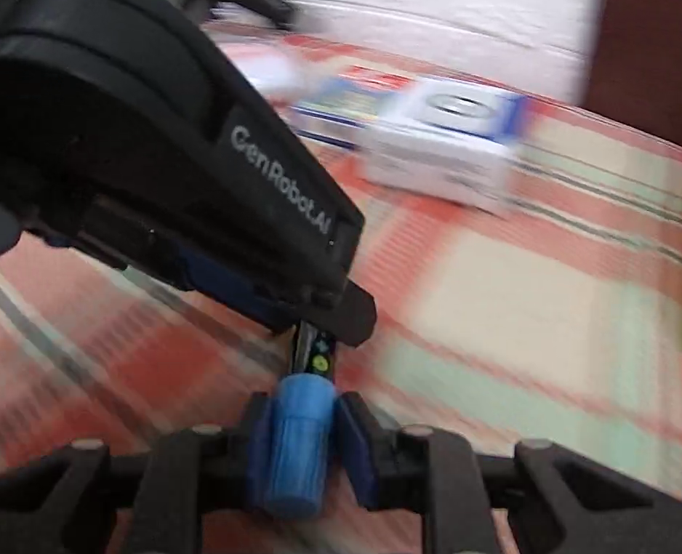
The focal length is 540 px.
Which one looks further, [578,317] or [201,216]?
[578,317]

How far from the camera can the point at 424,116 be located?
0.922 feet

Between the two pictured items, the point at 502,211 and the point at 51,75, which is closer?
the point at 51,75

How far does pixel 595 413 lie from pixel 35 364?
20.1 centimetres

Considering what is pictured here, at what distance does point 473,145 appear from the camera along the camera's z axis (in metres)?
0.255

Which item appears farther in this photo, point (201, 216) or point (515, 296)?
point (515, 296)

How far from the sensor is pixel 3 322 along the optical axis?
188 mm

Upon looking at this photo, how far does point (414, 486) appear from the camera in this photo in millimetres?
94

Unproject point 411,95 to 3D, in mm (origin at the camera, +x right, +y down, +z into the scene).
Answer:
(42, -107, 306)

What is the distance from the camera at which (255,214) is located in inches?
3.58

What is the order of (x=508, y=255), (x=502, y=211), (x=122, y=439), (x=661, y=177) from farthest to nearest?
(x=661, y=177) → (x=502, y=211) → (x=508, y=255) → (x=122, y=439)

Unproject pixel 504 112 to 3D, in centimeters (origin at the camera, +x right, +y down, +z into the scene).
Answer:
(9.6, -9.6, 29.8)

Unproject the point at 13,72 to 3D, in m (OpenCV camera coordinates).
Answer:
(-0.044, -0.028, 0.061)

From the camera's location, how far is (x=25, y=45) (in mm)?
59

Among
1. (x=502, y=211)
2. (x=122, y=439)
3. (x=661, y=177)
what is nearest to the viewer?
(x=122, y=439)

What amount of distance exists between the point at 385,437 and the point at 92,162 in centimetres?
7.6

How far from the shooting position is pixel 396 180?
0.916 ft

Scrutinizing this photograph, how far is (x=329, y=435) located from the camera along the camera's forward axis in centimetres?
12.8

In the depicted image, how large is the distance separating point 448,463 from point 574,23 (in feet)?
1.534

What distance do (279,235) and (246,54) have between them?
0.303m

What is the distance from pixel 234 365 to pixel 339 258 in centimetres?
8.6

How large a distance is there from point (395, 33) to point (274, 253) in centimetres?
48.5

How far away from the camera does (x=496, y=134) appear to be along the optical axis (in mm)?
268
